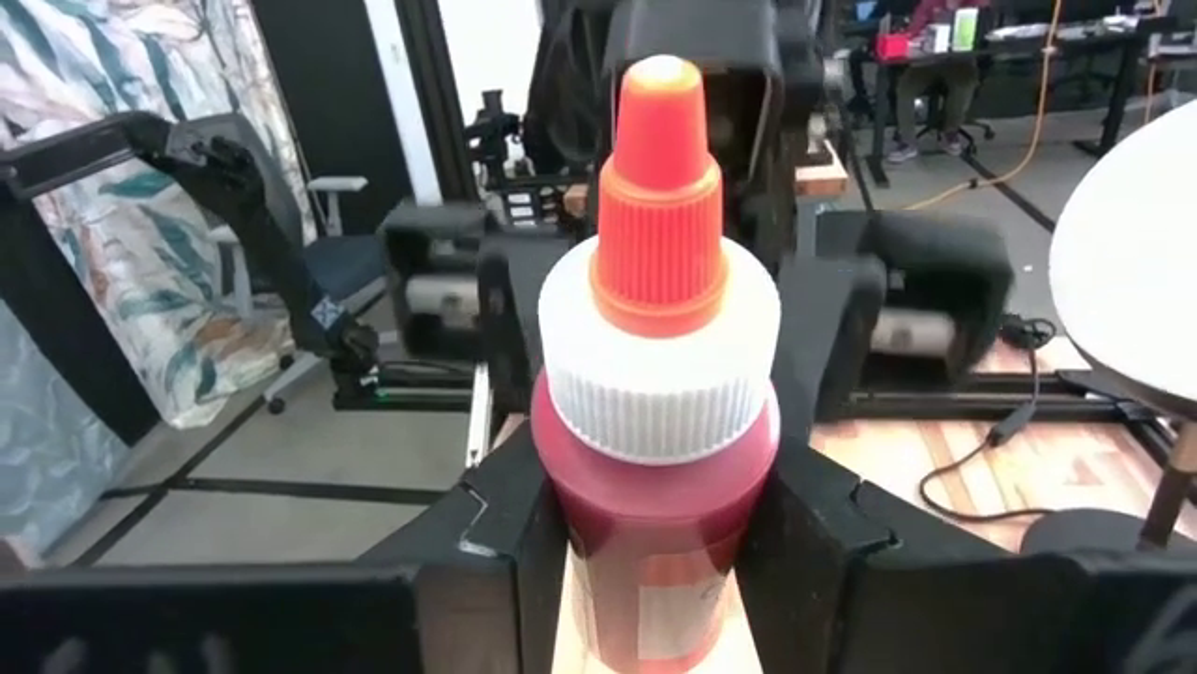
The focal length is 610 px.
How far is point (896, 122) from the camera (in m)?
4.026
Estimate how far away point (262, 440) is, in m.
2.372
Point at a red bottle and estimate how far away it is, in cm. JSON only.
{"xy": [655, 403], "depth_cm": 6.4}
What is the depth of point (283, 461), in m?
2.224
